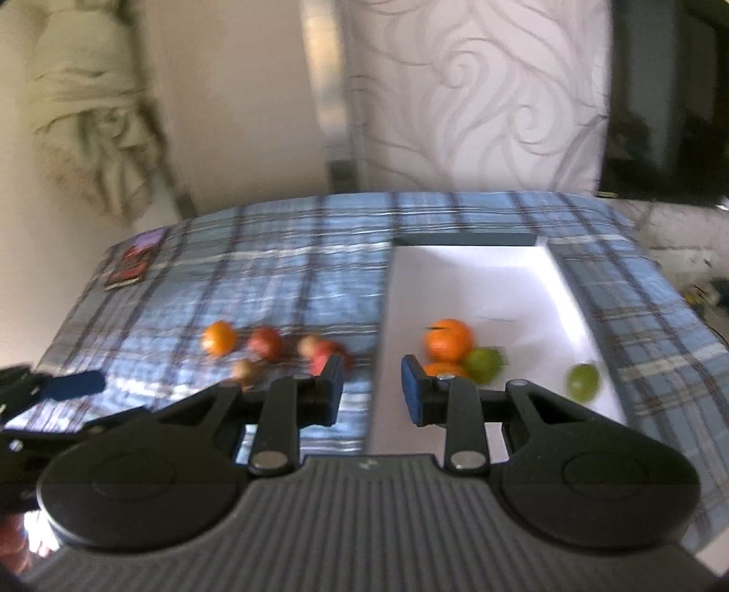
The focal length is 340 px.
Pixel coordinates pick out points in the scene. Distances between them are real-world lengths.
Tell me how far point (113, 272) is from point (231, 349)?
0.331 metres

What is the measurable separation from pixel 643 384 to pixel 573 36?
590 mm

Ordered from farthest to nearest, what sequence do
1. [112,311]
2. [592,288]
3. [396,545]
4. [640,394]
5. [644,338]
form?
[112,311] > [592,288] > [644,338] > [640,394] > [396,545]

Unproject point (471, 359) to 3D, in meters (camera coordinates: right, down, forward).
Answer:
(0.073, 0.057, 0.233)

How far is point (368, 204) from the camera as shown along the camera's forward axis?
47.7cm

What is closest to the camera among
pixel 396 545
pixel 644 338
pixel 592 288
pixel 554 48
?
pixel 396 545

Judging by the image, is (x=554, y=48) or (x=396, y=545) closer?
(x=396, y=545)

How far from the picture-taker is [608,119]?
431 mm

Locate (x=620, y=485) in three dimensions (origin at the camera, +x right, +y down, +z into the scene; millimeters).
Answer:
(44, 36, 39)

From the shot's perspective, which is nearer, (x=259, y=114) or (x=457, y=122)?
(x=259, y=114)

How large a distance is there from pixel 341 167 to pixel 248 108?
0.198m

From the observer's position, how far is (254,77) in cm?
46.9

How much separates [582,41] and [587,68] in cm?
5.7

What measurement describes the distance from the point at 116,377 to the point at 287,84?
0.489 meters

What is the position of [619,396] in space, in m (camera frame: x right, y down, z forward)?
(0.167, 0.078, 0.171)

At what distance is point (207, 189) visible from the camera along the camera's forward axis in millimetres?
596

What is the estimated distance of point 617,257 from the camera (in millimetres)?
348

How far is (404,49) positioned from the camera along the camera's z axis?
0.475m

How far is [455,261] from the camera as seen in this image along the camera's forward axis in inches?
13.97

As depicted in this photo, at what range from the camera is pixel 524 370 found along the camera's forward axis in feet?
0.796

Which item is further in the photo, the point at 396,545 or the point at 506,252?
the point at 506,252

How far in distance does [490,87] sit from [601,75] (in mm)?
244

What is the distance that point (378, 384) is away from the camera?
224 mm
